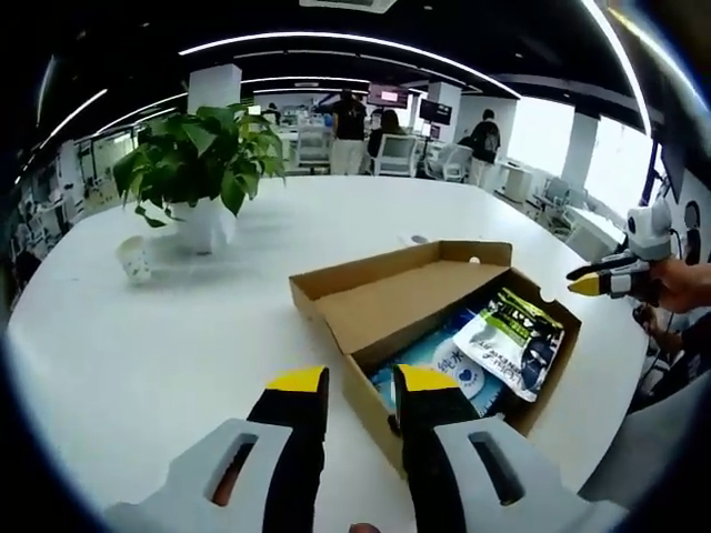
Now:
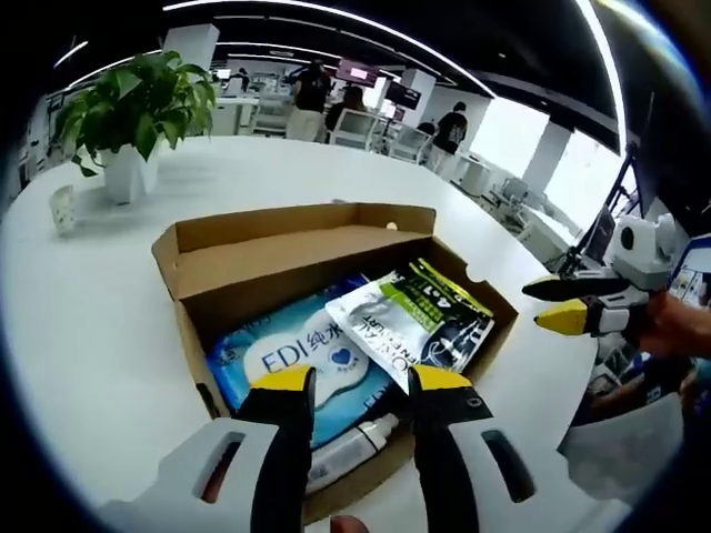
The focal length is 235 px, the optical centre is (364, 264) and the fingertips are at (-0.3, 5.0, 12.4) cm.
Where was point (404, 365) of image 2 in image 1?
[511, 374]
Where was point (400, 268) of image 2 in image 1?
[492, 299]
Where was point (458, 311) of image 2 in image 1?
[538, 328]
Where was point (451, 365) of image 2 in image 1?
[540, 370]
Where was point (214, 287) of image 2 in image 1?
[377, 338]
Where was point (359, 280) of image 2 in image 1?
[467, 314]
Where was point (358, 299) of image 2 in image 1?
[472, 330]
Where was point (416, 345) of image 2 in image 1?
[516, 358]
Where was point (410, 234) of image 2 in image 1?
[494, 268]
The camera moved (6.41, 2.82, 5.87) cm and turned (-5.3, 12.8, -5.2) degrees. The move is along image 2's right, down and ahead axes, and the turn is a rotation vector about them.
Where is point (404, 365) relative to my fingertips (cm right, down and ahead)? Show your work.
Same point in image 1: (511, 374)
Lens distortion: too large to triangulate
Estimated depth ≈ 16.5 cm
Right of the camera ≈ 3.0 cm
Down from the camera ≈ 7.7 cm
From the fingertips = (right, down, depth) - fingertips = (3.0, 7.7, 16.5) - (-0.3, 5.0, 12.4) = (3.3, 2.7, 4.1) cm
Between the fingers? no
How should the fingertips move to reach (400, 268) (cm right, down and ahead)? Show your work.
Same point in image 1: (492, 299)
Lens distortion: too large to triangulate
Estimated depth ≈ 26.5 cm
Right of the camera = (x - centre x) × depth / focal length = (400 - 364) × 26.5 / 235 = 4.1 cm
Down from the camera = (y - centre y) × depth / focal length = (268 - 264) × 26.5 / 235 = 0.5 cm
From the fingertips = (right, down, depth) - fingertips = (4.1, 0.5, 26.5) - (-0.3, 5.0, 12.4) = (4.4, -4.5, 14.1) cm
Between the fingers? no
